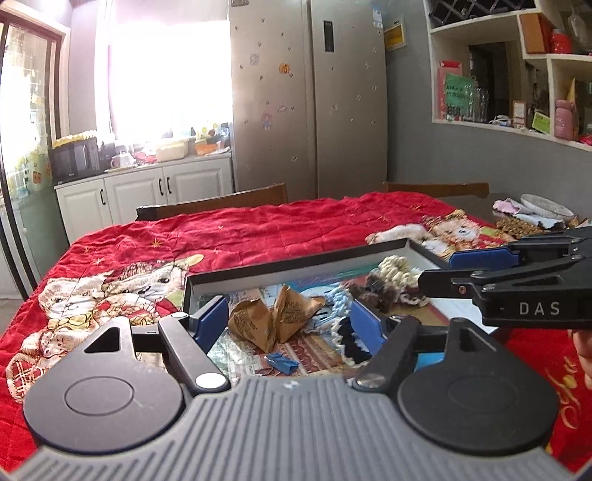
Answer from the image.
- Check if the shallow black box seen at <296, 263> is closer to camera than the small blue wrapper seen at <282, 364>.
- no
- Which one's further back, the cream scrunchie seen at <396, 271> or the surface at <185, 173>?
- the surface at <185, 173>
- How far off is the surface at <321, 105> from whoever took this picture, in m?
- approx. 1.378 m
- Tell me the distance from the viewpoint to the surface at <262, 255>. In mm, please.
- approx. 441 mm
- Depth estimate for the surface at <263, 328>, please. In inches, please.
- approx. 9.8 in
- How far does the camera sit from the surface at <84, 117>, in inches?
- approx. 63.4 in
